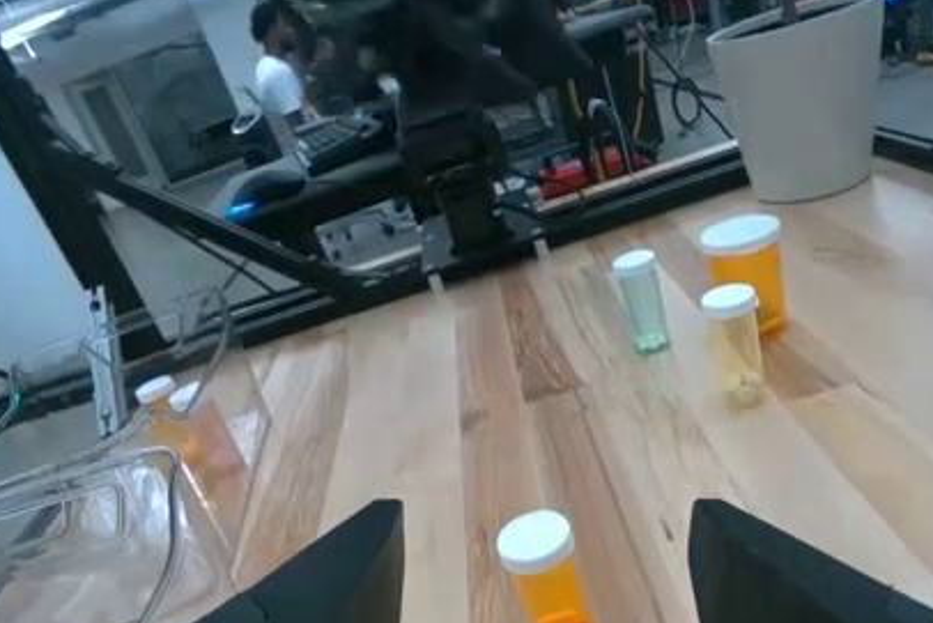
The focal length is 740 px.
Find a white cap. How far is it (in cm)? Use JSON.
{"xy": [534, 545], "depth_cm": 27.8}
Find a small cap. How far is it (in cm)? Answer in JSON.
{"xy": [727, 300], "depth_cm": 43.8}
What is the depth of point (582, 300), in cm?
69.7
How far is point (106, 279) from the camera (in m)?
0.839
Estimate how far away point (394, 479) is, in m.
0.514
